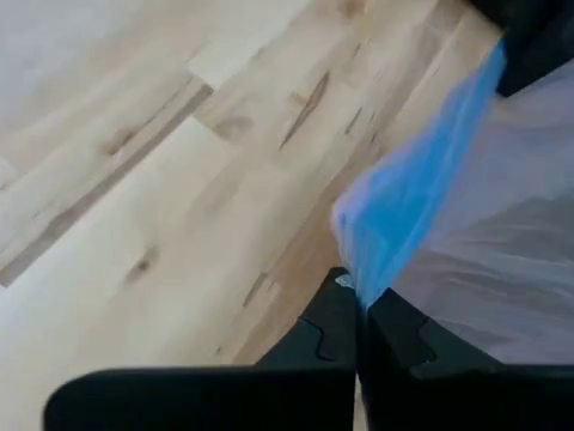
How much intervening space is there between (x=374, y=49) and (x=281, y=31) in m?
0.10

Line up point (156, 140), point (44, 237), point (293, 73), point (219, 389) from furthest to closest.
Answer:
point (293, 73) > point (156, 140) > point (44, 237) > point (219, 389)

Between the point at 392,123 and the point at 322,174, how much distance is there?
98 mm

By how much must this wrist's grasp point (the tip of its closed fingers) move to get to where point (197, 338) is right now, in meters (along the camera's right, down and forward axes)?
(-0.077, 0.060, 0.149)

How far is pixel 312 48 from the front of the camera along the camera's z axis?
0.37m

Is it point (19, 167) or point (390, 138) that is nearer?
point (19, 167)

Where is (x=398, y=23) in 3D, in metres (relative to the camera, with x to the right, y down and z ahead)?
(0.123, -0.211, 0.416)

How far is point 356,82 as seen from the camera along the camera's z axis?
37.0cm

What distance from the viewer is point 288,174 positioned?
1.037 feet

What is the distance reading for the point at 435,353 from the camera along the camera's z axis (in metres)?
0.06

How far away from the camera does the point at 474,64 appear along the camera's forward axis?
0.43 meters

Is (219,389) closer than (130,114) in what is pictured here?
Yes

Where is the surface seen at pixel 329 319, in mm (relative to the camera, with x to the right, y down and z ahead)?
(8, 19, 72)

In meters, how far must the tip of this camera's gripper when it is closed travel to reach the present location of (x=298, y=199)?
0.20

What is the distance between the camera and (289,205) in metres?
0.31

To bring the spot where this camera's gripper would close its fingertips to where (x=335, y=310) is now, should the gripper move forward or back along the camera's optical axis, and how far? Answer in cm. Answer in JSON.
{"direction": "back", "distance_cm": 3.2}

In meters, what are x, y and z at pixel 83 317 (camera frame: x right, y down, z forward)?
(-0.123, 0.062, 0.244)

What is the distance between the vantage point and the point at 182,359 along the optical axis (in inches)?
9.86

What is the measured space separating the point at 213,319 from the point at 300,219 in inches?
3.87

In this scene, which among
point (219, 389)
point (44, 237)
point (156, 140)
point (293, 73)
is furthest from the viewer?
point (293, 73)

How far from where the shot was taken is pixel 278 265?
288 mm

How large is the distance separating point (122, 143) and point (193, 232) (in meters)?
0.08

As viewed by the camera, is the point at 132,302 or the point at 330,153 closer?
the point at 132,302

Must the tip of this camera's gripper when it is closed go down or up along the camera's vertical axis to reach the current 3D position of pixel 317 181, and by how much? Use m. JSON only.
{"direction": "up", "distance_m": 0.048}

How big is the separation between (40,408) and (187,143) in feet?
0.62

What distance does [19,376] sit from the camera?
0.744 feet

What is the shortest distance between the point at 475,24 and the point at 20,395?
555 millimetres
